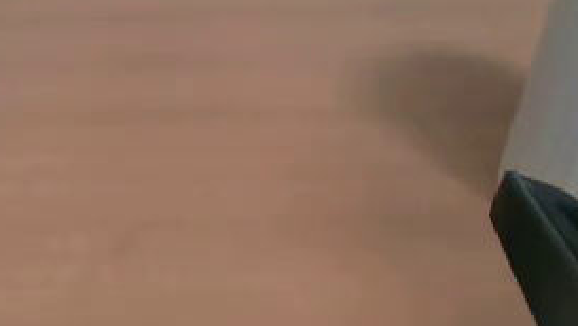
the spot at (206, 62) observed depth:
64.3 centimeters
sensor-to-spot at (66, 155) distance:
50.6 centimeters
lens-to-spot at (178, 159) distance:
51.1 centimeters
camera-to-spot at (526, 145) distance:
47.2 centimeters
